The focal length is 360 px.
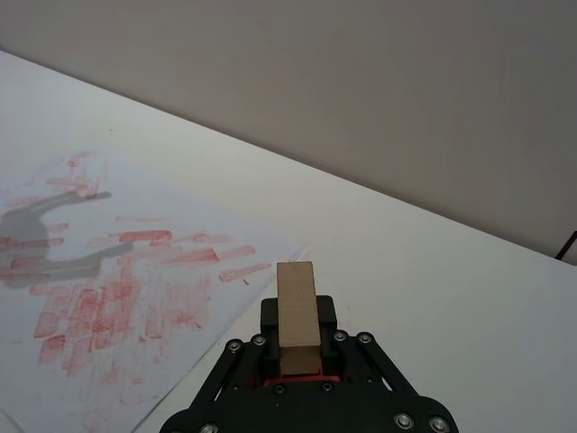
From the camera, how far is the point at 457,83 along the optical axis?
0.33 m

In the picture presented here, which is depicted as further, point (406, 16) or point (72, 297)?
point (406, 16)

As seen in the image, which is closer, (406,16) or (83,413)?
(83,413)

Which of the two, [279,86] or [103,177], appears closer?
[103,177]

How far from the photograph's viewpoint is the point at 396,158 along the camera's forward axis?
38.9 centimetres

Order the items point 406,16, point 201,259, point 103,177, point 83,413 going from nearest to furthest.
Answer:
1. point 83,413
2. point 201,259
3. point 406,16
4. point 103,177

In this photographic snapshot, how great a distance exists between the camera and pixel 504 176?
0.35m

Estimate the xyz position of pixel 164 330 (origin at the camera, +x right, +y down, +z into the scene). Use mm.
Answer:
(-82, 74, 229)

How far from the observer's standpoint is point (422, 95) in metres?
0.35

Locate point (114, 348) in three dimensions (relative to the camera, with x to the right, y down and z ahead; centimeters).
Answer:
(-10.8, 8.1, 21.6)

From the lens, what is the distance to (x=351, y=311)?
0.26 m

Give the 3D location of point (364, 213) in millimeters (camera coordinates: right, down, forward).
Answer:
(75, -3, 358)

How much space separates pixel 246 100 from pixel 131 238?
0.24 m

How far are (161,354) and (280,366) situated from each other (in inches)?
4.15

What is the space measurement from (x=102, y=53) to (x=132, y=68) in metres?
0.07

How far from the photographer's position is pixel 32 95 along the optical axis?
20.10 inches

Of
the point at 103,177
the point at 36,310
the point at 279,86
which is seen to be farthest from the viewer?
the point at 279,86

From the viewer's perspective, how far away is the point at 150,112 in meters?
0.51

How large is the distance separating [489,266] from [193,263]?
0.846ft

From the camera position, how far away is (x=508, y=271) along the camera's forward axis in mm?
315

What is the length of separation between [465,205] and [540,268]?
3.57 inches

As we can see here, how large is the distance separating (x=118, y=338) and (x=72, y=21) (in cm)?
54.1

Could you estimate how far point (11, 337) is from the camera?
0.21 metres
